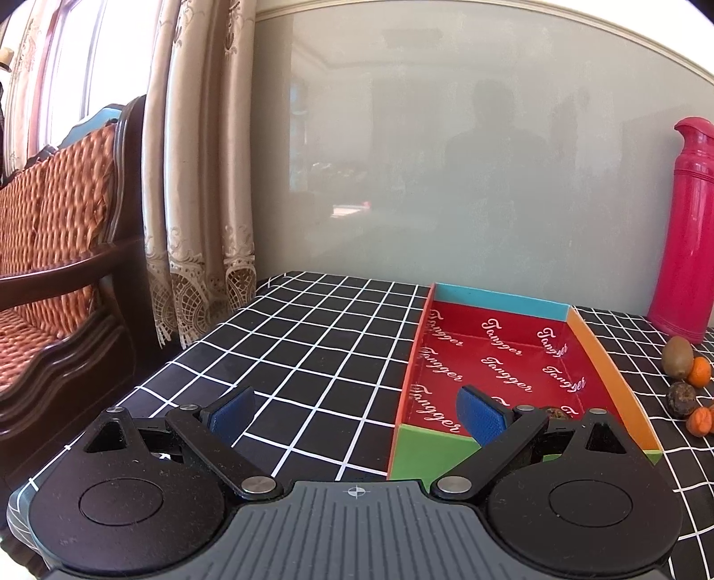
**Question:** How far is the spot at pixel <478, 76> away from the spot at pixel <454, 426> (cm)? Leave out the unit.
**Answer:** 52.6

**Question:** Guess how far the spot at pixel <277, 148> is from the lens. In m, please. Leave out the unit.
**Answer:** 0.565

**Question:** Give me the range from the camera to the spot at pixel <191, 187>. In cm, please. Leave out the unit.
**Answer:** 48.3

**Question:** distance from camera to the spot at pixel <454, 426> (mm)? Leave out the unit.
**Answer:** 230

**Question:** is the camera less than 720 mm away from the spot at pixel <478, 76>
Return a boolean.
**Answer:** True

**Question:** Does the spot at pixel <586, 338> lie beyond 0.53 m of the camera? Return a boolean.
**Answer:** False

